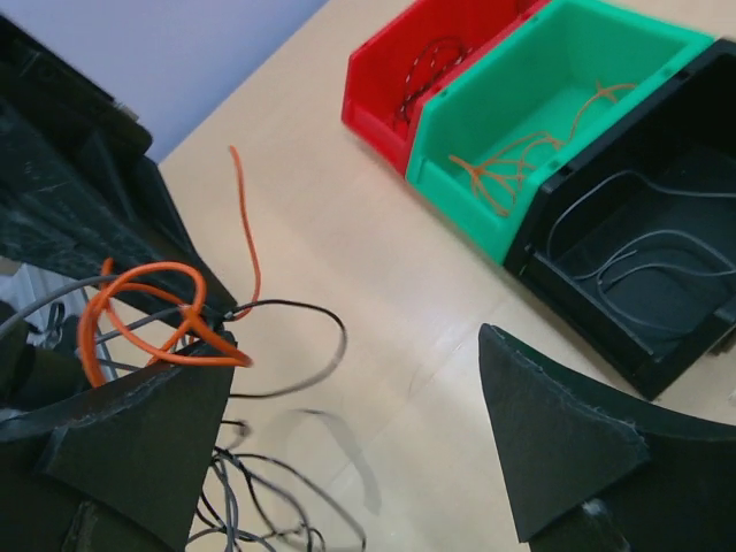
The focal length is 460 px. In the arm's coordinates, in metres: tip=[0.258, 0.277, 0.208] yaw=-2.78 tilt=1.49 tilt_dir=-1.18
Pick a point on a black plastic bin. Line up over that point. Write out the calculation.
Black plastic bin: pixel (652, 319)
Going straight down, the gripper lands at: (480, 459)
Gap right in the picture ≈ 0.123 m
Gap up in the picture ≈ 0.070 m
Picture right, in the arm's axes = (cos(yaw), sin(yaw)) = (cos(-2.78), sin(-2.78)) = (-0.935, -0.354)
Picture up, in the arm's axes = (-sin(yaw), cos(yaw)) = (0.354, -0.935)
Move = gap right * picture right + gap up * picture up = 0.123 * (-0.935, -0.354) + 0.070 * (0.354, -0.935) = (-0.090, -0.109) m
New position = tip + move = (0.258, 0.277) + (-0.090, -0.109) = (0.168, 0.168) m
Distance to move = sqrt((-0.090)^2 + (-0.109)^2) = 0.141 m
Lined up before moving (within 0.02 m)? 0.141 >= 0.02, so no
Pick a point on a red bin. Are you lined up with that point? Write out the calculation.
Red bin: pixel (432, 40)
Going straight down, the gripper lands at: (480, 459)
Gap right in the picture ≈ 0.027 m, after correcting for the viewing angle (in raw pixels, the point is left of the landing spot)
Gap up in the picture ≈ 0.359 m
Picture right, in the arm's axes = (cos(yaw), sin(yaw)) = (cos(-2.78), sin(-2.78)) = (-0.935, -0.354)
Picture up, in the arm's axes = (-sin(yaw), cos(yaw)) = (0.354, -0.935)
Move = gap right * picture right + gap up * picture up = 0.027 * (-0.935, -0.354) + 0.359 * (0.354, -0.935) = (0.102, -0.345) m
New position = tip + move = (0.258, 0.277) + (0.102, -0.345) = (0.360, -0.068) m
Distance to move = sqrt(0.102^2 + (-0.345)^2) = 0.360 m
Lined up (within 0.02 m)? 0.360 >= 0.02, so no
